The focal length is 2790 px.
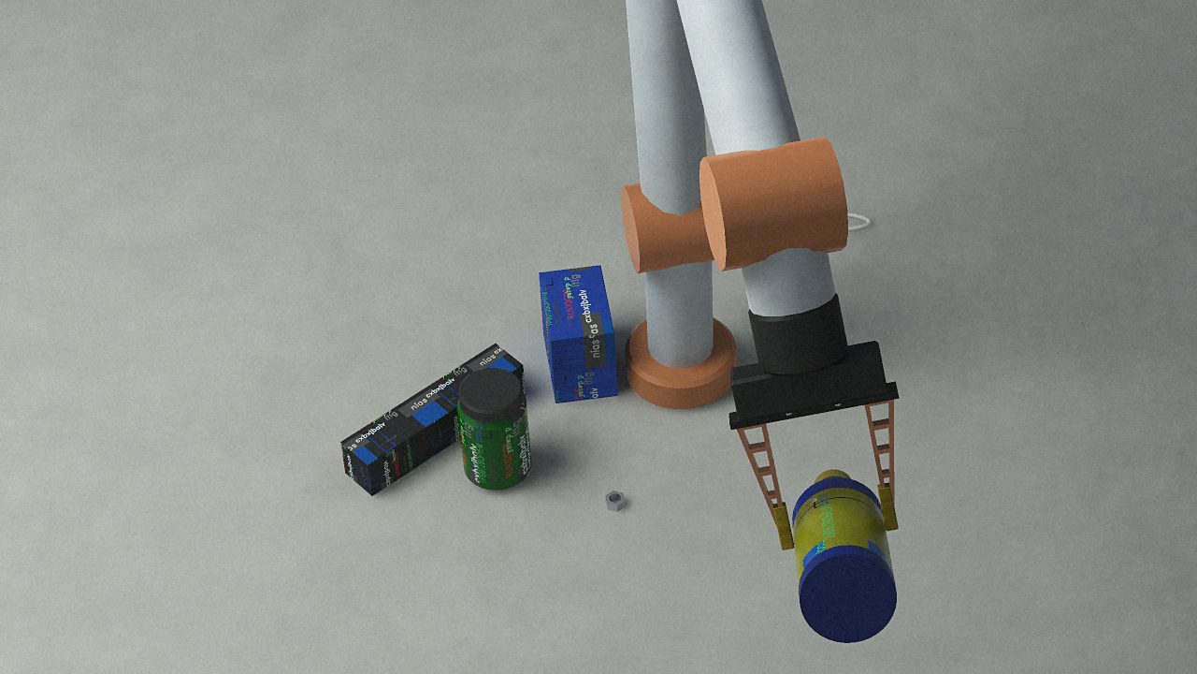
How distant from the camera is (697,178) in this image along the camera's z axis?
240.2 centimetres

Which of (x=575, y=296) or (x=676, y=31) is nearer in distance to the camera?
(x=676, y=31)

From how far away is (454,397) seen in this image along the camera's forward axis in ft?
8.25

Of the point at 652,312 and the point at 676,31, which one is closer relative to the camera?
the point at 676,31

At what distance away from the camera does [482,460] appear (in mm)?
2456

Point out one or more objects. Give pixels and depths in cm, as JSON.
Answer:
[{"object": "box", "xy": [578, 334], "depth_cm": 250.7}, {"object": "nut", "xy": [612, 497], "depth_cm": 247.1}]

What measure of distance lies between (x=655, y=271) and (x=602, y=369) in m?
0.12

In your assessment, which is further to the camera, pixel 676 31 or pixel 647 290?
pixel 647 290

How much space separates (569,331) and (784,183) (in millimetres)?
681

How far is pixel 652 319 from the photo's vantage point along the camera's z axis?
2.51 m

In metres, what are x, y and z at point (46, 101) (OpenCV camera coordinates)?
(-0.574, -0.245, 2.904)

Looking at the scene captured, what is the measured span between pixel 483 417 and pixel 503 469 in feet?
0.22

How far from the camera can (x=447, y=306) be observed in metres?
2.66

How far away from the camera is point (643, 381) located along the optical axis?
2539 millimetres

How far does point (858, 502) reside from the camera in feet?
6.41

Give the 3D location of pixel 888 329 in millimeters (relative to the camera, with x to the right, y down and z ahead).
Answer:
(272, -7, 2613)

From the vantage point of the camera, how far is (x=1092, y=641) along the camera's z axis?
2339mm

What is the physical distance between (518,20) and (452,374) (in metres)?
0.57
